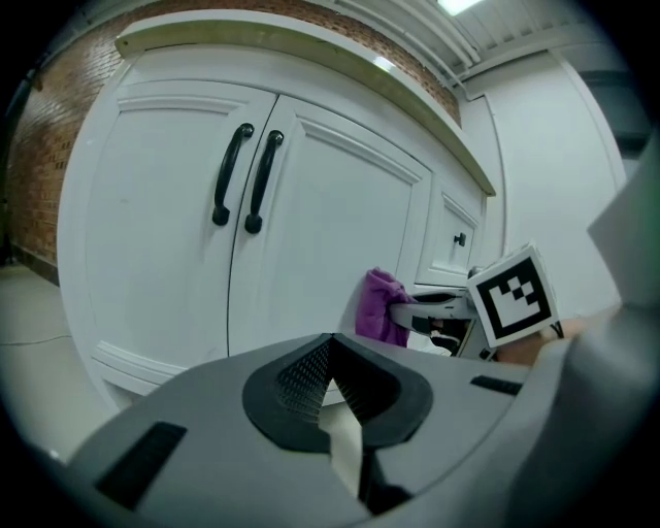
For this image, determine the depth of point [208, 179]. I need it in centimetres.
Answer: I'd say 13.2 centimetres.
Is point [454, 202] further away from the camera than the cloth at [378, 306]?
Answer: yes
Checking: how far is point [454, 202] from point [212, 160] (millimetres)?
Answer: Around 431 millimetres, point to point.
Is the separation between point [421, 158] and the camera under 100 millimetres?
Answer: no
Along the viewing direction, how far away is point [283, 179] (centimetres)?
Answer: About 16.1 centimetres from the camera.
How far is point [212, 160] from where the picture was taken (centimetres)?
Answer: That's 13.0 centimetres.
